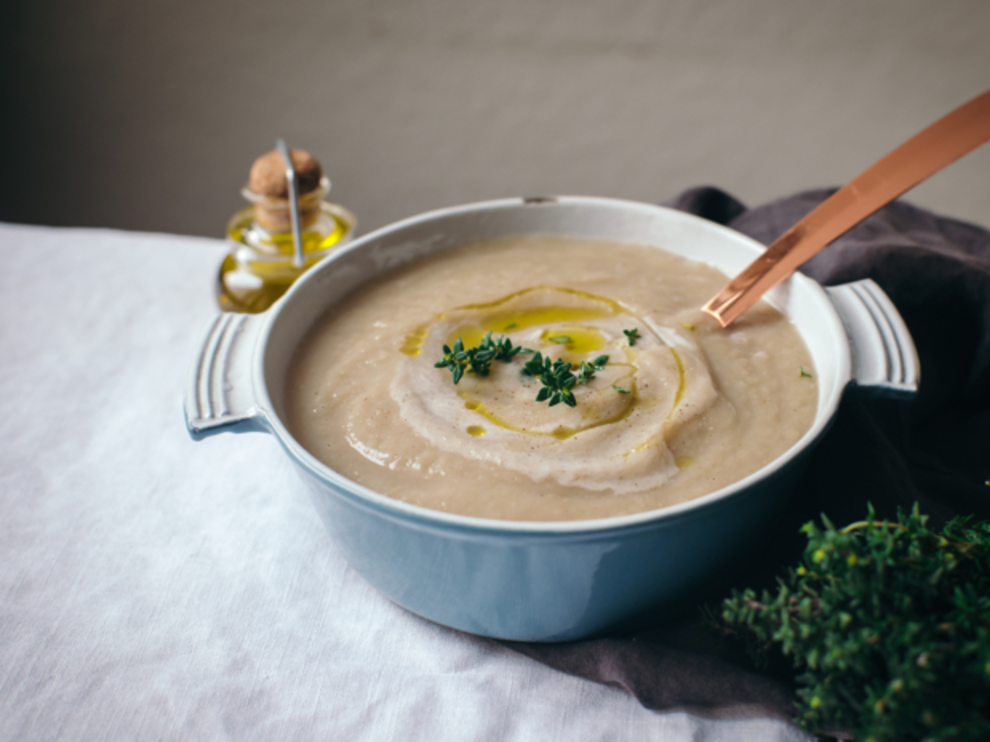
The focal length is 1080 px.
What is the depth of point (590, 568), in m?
0.41
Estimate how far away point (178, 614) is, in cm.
46.9
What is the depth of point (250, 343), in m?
0.49
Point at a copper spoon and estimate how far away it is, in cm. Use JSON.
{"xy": [912, 168], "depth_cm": 51.8}
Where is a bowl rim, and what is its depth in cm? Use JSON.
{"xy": [534, 526], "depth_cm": 39.3}
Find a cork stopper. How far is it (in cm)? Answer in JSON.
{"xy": [277, 191], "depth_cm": 60.6}
